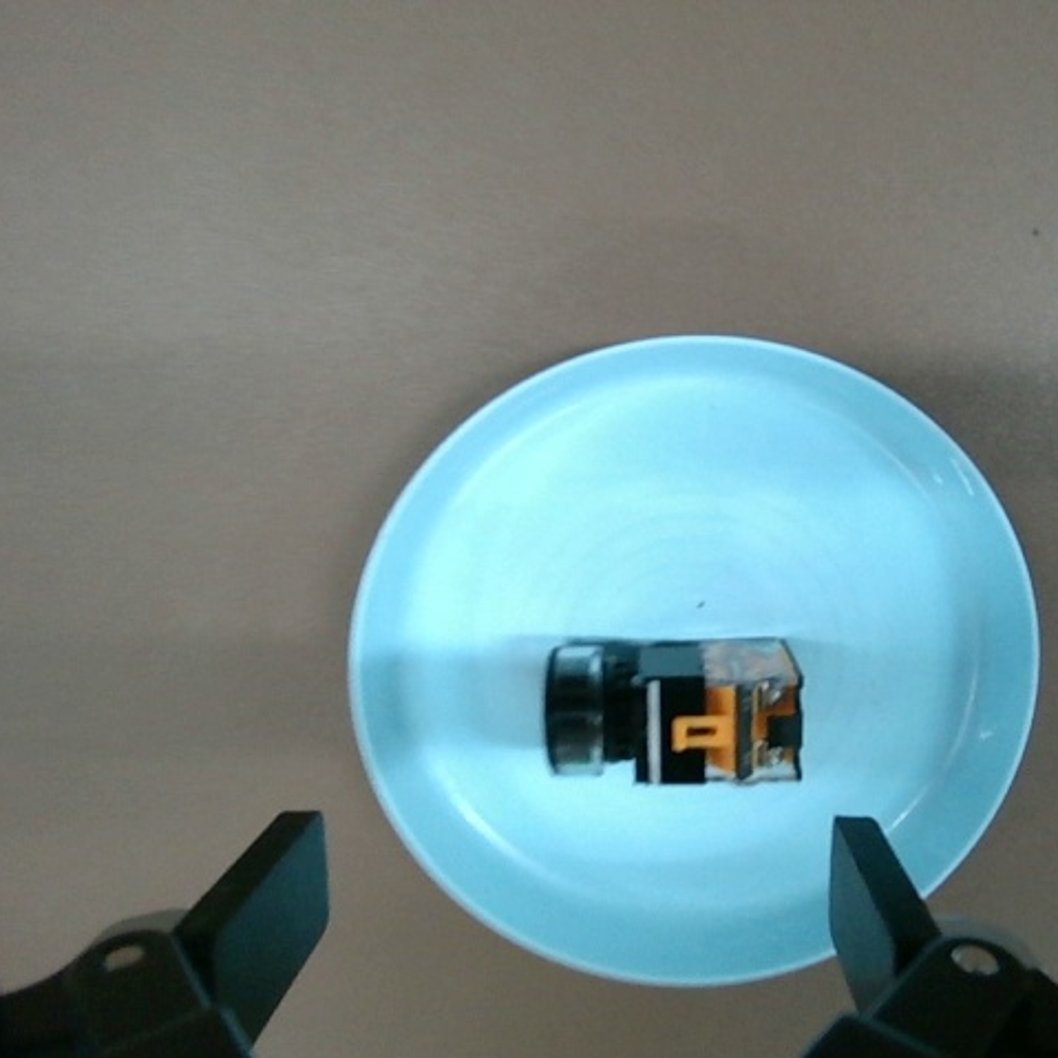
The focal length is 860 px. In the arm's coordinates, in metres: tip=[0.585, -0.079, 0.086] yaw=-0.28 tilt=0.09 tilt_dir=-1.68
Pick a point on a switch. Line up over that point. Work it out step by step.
Switch: at (681, 712)
Going straight down, the gripper lands at: (588, 739)
Gap right in the picture ≈ 0.023 m
Gap up in the picture ≈ 0.009 m
Picture right, in the arm's axes = (cos(yaw), sin(yaw)) = (cos(-0.28), sin(-0.28)) = (0.961, -0.276)
Picture up, in the arm's axes = (-sin(yaw), cos(yaw)) = (0.276, 0.961)
Move = gap right × picture right + gap up × picture up = 0.023 × (0.961, -0.276) + 0.009 × (0.276, 0.961) = (0.025, 0.002) m
Target = tip + move = (0.585, -0.079) + (0.025, 0.002) = (0.610, -0.077) m
Distance to move = √(0.025² + 0.002²) = 0.025 m
Lined up already (within 0.02 m)? 0.025 ≥ 0.02, so no
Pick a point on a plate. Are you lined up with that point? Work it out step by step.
Plate: at (692, 442)
Going straight down, the gripper lands at: (588, 739)
Gap right in the picture ≈ 0.028 m
Gap up in the picture ≈ 0.075 m
Picture right, in the arm's axes = (cos(yaw), sin(yaw)) = (cos(-0.28), sin(-0.28)) = (0.961, -0.276)
Picture up, in the arm's axes = (-sin(yaw), cos(yaw)) = (0.276, 0.961)
Move = gap right × picture right + gap up × picture up = 0.028 × (0.961, -0.276) + 0.075 × (0.276, 0.961) = (0.048, 0.064) m
Target = tip + move = (0.585, -0.079) + (0.048, 0.064) = (0.633, -0.015) m
Distance to move = √(0.048² + 0.064²) = 0.080 m
Lined up (within 0.02 m)? 0.080 ≥ 0.02, so no
